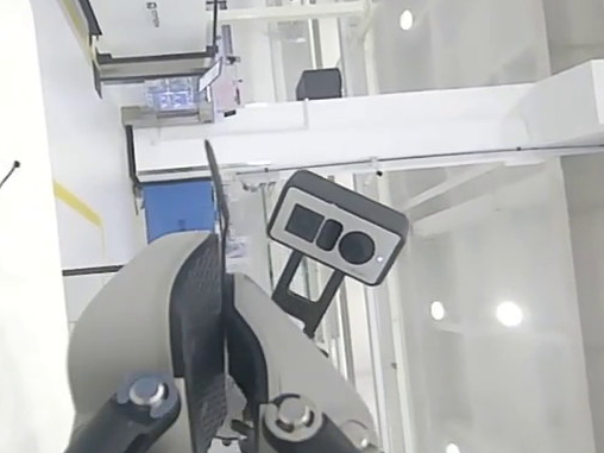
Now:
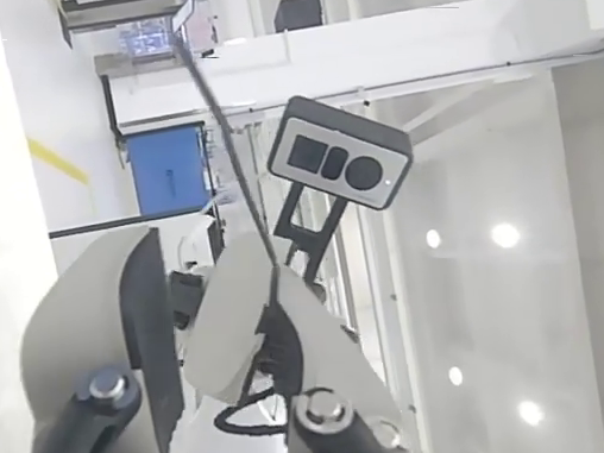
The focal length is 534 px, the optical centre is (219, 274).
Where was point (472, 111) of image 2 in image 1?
[482, 191]
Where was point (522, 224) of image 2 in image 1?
[527, 304]
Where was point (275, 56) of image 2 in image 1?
[294, 121]
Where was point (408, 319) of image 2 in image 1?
[408, 392]
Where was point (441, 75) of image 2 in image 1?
[453, 155]
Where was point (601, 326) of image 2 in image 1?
out of view
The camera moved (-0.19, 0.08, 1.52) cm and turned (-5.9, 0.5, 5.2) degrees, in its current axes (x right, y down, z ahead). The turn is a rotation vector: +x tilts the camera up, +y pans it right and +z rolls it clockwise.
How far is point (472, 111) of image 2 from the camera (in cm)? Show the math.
In image 1: (482, 191)
Lens distortion: small
Corrected for the turn = (482, 191) rotated by (5.9, -0.5, -5.2) degrees = (471, 110)
Disparity in x = 471 - 472 = -1 px, too small to triangulate
Depth by eye ~ 465.2 cm
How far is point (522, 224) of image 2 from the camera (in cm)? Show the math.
In image 1: (527, 304)
Lens distortion: small
Corrected for the turn = (527, 304) rotated by (5.9, -0.5, -5.2) degrees = (520, 221)
Disparity in y = 221 - 224 = -3 px, too small to triangulate
Depth by eye ~ 417.7 cm
